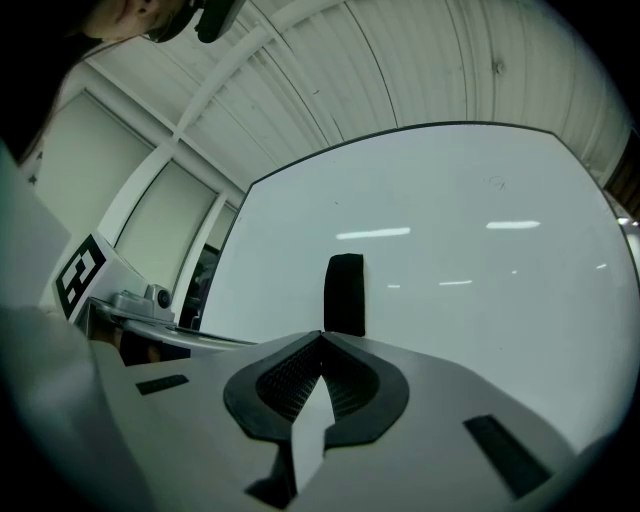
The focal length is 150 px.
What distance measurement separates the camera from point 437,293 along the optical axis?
0.530ft

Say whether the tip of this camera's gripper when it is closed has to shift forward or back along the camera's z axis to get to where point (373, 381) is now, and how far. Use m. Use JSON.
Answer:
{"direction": "back", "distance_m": 0.051}

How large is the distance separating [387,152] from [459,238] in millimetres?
270

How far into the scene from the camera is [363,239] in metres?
0.244

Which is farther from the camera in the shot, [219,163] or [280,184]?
[219,163]

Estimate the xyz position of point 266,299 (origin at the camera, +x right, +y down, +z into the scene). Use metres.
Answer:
(-0.110, 0.089, 0.283)

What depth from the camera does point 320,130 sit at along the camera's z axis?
1.246 m

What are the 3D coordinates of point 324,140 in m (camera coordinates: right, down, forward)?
(0.027, -1.170, 1.331)

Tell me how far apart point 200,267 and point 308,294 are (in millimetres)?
1952

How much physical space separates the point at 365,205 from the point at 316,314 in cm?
21.2

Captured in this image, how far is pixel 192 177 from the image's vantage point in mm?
1417

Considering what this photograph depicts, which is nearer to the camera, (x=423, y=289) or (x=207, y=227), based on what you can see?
(x=423, y=289)

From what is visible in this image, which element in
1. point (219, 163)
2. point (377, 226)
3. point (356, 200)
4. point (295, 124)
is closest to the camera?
point (377, 226)

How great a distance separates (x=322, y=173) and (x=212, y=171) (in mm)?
1962

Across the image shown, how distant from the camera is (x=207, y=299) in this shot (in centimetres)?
39.8

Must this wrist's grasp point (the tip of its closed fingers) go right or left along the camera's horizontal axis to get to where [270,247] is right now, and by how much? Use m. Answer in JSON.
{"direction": "left", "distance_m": 0.114}

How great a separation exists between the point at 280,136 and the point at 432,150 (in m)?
1.618

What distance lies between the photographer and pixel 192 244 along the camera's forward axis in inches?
58.55

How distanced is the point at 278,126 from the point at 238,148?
0.550m

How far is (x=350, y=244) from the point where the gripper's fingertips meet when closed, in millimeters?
170

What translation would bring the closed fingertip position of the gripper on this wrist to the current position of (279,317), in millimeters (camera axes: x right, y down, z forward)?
(-68, 58, 146)

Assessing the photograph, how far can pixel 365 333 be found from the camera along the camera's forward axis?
0.181m

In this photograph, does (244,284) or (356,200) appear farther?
(244,284)

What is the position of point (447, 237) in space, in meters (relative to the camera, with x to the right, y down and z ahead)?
(0.182, -0.025, 0.181)

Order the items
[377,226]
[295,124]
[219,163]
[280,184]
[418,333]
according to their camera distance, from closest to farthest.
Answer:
[418,333], [377,226], [280,184], [295,124], [219,163]

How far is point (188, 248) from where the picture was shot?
145.0cm

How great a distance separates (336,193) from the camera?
0.323 meters
